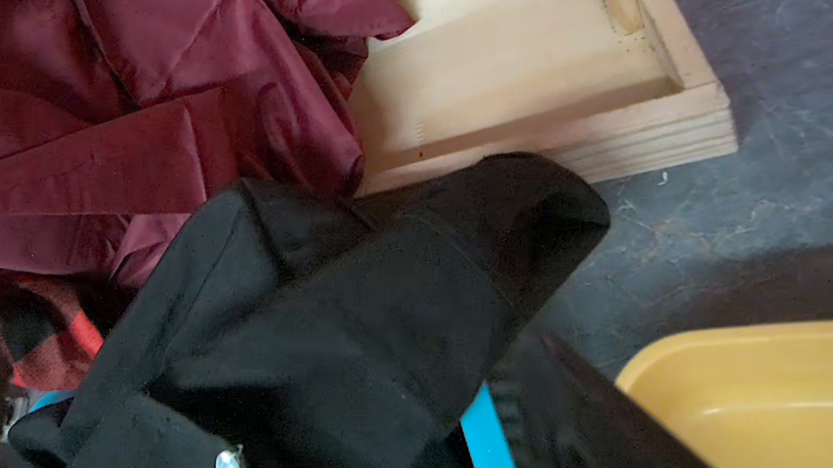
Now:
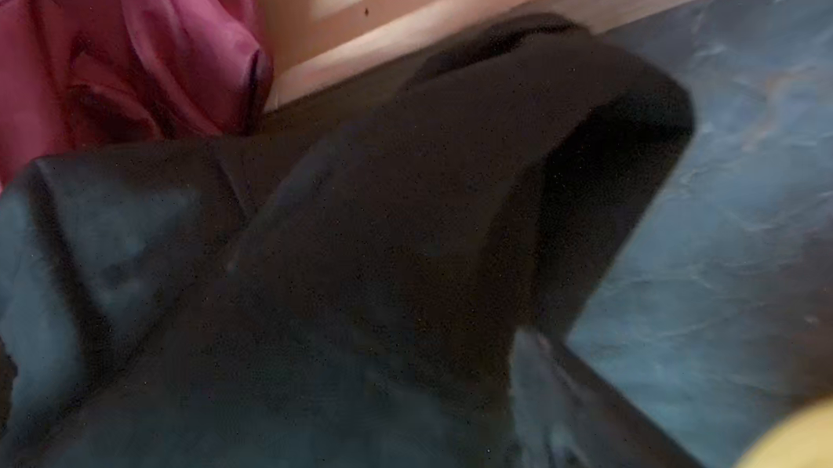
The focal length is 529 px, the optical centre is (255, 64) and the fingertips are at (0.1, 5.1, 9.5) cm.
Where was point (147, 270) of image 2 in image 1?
[311, 245]
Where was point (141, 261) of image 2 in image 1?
[307, 240]
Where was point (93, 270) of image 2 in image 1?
[279, 241]
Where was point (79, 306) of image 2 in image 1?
[273, 256]
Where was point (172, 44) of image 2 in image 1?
[293, 141]
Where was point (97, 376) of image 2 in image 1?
[288, 288]
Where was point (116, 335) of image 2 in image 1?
[296, 272]
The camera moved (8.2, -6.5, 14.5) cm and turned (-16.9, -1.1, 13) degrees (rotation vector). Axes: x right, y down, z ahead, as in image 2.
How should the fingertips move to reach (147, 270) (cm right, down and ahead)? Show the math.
Match in image 1: (311, 245)
Lens distortion: small
Corrected for the turn = (311, 245) rotated by (16.9, 1.1, -13) degrees = (339, 67)
Parallax in y = 67 - 270 = -203 px
Pixels from centre = 67 - 64 = 3 px
Depth = (focal length · move down - pixels from centre · move ahead) / parallax = (529 · (-6.5) - 3 · 14.5) / (-203) = (-3438.5 - 43.5) / (-203) = -3482 / (-203) = 17.2 cm
Right of the camera ≈ -3.5 cm
Down from the camera ≈ 6.2 cm
Offset = (right, down, depth) - fingertips = (-3.5, 6.2, 17.2) - (0.1, 5.1, 9.5) = (-3.6, 1.1, 7.7) cm
Between the fingers? no
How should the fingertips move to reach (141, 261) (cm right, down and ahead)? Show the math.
Match in image 1: (307, 240)
Lens distortion: small
Corrected for the turn = (307, 240) rotated by (16.9, 1.1, -13) degrees = (334, 63)
Parallax in y = 63 - 261 = -198 px
Pixels from centre = 63 - 64 = -1 px
Depth = (focal length · move down - pixels from centre · move ahead) / parallax = (529 · (-6.5) - (-1) · 14.5) / (-198) = (-3438.5 - (-14.5)) / (-198) = -3424 / (-198) = 17.3 cm
Right of the camera ≈ -3.7 cm
Down from the camera ≈ 6.0 cm
Offset = (right, down, depth) - fingertips = (-3.7, 6.0, 17.3) - (0.1, 5.1, 9.5) = (-3.8, 0.9, 7.8) cm
Between the fingers? no
